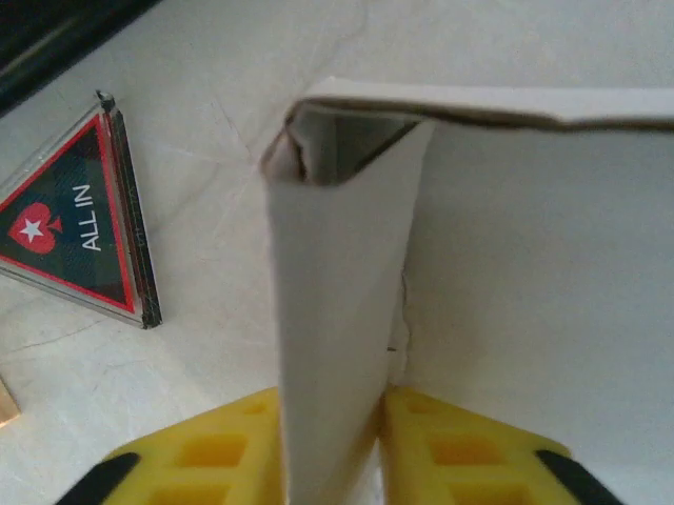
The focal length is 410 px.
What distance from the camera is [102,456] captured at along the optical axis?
129 millimetres

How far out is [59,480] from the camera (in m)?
0.131

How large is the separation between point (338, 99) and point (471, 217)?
0.049 meters

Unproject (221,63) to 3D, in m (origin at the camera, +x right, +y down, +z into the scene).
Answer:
(-0.032, -0.056, 0.121)

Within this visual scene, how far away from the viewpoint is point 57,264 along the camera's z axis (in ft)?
0.397

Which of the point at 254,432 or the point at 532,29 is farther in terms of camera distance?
the point at 532,29

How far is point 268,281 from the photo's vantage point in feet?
0.402

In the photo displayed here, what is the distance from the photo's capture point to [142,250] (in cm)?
12.3

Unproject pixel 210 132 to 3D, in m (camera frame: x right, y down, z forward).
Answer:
(-0.036, -0.036, 0.122)

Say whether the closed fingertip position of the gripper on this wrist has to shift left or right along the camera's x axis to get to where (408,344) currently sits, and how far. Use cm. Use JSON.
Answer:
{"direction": "right", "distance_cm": 2.1}

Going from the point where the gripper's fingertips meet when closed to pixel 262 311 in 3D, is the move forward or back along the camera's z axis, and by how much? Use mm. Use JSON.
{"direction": "forward", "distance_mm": 30}

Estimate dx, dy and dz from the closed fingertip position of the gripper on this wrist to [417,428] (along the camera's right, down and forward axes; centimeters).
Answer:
(1.4, -0.5, -2.3)

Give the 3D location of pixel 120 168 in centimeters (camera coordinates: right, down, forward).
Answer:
(-6.1, -2.5, 12.0)

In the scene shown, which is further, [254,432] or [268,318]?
[268,318]

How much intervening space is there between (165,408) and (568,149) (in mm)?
139

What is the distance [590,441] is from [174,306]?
0.411 feet

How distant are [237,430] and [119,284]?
0.070 m

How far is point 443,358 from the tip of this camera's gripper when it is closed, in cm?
4.0

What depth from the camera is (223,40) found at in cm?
12.1

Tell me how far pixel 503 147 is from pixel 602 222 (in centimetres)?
3.4

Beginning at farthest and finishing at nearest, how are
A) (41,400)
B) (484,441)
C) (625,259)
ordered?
1. (41,400)
2. (625,259)
3. (484,441)

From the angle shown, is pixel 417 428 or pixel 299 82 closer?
pixel 417 428

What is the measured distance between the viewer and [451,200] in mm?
116

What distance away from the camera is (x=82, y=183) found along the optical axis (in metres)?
0.120

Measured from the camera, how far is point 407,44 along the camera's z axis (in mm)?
116

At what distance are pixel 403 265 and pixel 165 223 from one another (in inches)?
2.83

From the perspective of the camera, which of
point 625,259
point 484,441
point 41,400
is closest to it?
point 484,441
